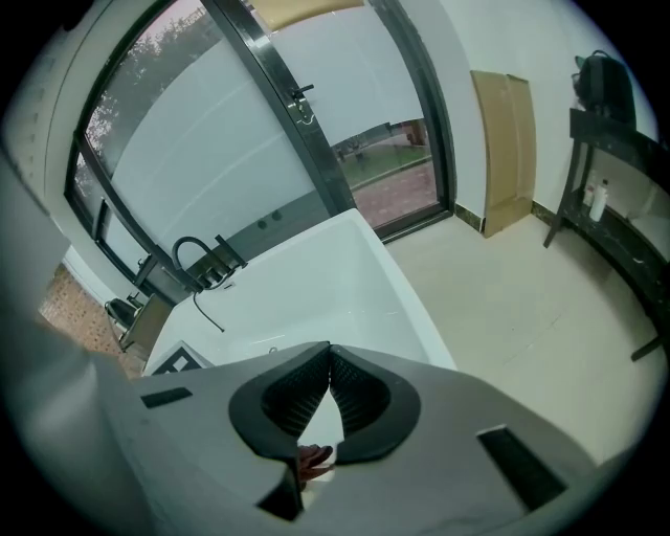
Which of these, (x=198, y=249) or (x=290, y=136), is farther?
(x=198, y=249)

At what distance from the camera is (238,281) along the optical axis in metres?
0.663

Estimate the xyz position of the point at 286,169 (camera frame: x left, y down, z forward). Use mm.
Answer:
(285, -578, 815)

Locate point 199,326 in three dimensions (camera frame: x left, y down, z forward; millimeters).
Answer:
(888, 382, 813)

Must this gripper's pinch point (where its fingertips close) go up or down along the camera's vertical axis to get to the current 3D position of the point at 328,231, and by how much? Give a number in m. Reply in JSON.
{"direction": "up", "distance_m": 0.185}

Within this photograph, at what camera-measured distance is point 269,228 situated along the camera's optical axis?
1.051m

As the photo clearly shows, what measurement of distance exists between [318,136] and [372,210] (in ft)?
1.929

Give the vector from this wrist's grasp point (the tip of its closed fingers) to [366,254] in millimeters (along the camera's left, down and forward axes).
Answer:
(-103, -92, 362)

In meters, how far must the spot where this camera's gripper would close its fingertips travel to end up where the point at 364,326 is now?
0.609

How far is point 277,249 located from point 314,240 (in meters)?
0.158

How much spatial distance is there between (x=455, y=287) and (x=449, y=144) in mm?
879

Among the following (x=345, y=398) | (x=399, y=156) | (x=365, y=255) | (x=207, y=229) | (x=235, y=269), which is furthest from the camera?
(x=207, y=229)

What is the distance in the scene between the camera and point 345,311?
29.69 inches

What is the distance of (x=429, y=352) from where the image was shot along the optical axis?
19.6cm

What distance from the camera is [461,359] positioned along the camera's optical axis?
0.518 metres

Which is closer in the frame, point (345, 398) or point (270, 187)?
point (345, 398)

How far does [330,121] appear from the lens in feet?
2.154

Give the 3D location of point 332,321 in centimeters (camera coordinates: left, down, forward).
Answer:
(1.3, 26.8, 75.9)

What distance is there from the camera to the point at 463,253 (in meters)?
0.822

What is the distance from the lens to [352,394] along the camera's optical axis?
0.263ft

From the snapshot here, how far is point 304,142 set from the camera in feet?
2.293

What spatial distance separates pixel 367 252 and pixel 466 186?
3.198 feet

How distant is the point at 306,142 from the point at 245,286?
2.601 ft

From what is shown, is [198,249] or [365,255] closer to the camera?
[365,255]

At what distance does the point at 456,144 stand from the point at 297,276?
120.2 centimetres

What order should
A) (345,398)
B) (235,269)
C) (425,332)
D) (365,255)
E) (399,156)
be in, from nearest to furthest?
(345,398) < (425,332) < (365,255) < (235,269) < (399,156)

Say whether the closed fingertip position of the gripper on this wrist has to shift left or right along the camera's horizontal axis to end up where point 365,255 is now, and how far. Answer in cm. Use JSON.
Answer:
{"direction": "right", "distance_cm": 10.4}
